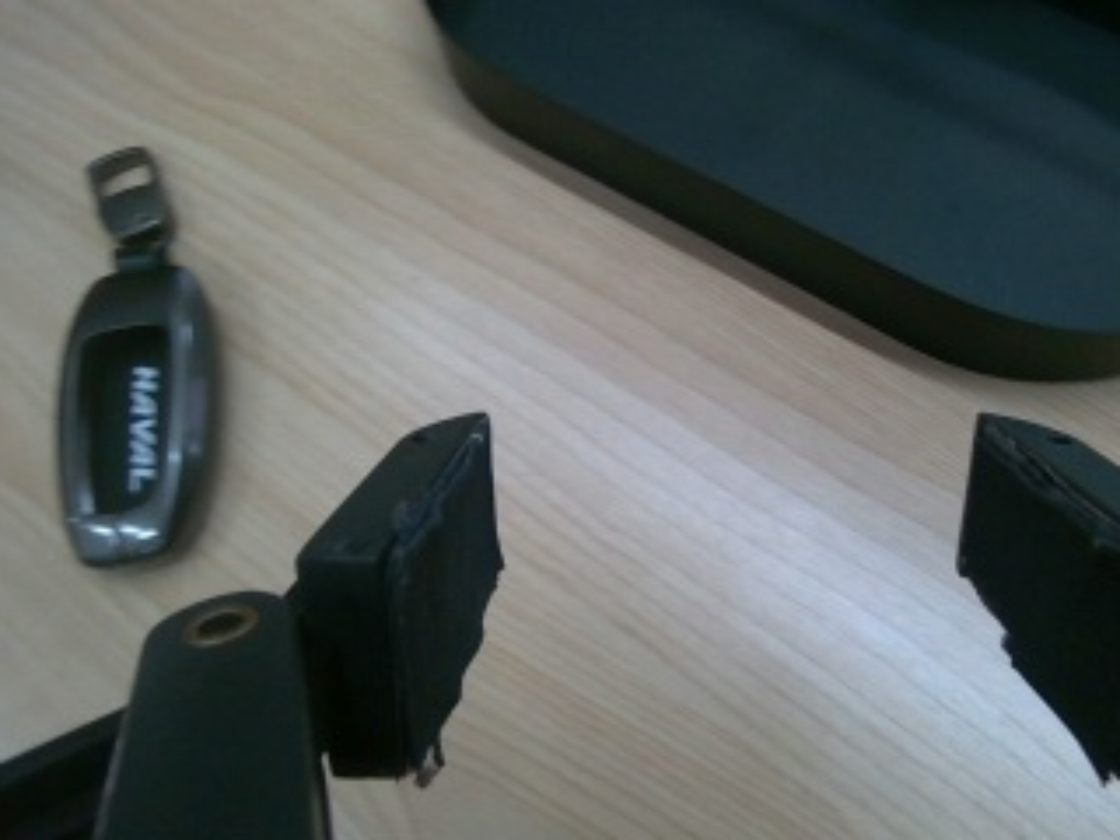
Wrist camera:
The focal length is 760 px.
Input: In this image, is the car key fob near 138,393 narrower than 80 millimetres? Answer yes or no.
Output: yes
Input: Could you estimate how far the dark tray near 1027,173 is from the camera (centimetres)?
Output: 24.2 centimetres
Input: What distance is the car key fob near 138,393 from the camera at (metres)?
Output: 0.205 metres
